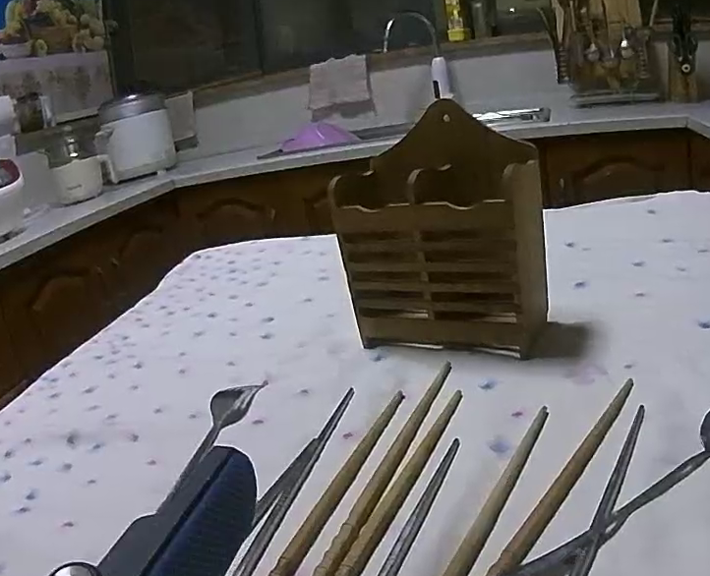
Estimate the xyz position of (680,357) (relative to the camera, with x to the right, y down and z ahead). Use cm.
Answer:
(21.8, 4.8, 36.6)

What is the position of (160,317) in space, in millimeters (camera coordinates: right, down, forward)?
(-223, 34, 668)

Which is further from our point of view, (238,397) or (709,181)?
(709,181)

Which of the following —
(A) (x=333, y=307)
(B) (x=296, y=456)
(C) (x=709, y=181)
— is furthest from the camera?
(C) (x=709, y=181)

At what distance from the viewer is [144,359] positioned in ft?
1.825

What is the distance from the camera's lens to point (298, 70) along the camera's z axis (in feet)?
6.865

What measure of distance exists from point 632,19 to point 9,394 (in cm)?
191.7

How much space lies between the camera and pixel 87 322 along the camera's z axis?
139.0 centimetres

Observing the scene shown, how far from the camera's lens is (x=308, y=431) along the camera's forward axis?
0.391 metres

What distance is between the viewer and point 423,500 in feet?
0.983

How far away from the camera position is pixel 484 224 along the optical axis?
40.4 centimetres

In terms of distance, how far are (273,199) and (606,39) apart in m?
1.069

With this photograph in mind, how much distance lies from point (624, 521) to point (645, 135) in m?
1.292

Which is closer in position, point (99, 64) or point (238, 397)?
point (238, 397)

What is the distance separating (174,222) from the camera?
1.756 meters

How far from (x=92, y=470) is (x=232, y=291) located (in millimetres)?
343

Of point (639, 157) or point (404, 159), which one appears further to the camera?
point (639, 157)

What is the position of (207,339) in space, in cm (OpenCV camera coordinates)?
(-14.3, 4.9, 57.5)

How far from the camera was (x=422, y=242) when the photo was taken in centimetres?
43.5

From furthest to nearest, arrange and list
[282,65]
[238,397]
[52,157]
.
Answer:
[282,65] → [52,157] → [238,397]

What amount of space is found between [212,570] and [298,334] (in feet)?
1.488

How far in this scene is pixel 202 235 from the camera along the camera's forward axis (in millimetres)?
1769

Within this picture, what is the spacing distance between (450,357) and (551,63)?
1.645m
